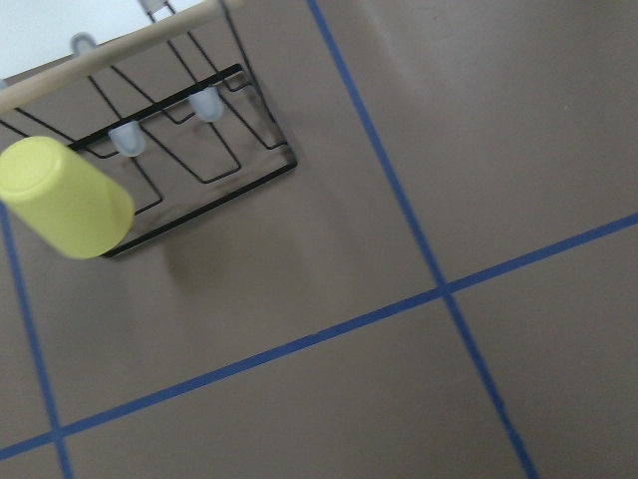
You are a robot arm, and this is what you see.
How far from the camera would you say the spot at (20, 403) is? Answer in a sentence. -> The z-distance from the camera to the spot at (20, 403) is 17.8 in.
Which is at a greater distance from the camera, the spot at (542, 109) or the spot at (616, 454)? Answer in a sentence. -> Seen from the camera, of the spot at (542, 109) and the spot at (616, 454) the further one is the spot at (542, 109).
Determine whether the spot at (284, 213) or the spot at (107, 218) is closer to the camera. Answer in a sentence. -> Comparing the spot at (284, 213) and the spot at (107, 218), the smaller distance from the camera belongs to the spot at (107, 218).
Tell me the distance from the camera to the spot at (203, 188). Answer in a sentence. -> Seen from the camera, the spot at (203, 188) lies at a depth of 19.2 in.
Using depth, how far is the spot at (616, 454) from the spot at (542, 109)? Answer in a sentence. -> distance from the spot at (616, 454) to the spot at (542, 109) is roughly 13.3 in
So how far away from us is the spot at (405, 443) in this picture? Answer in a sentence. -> The picture puts the spot at (405, 443) at a depth of 16.7 in.
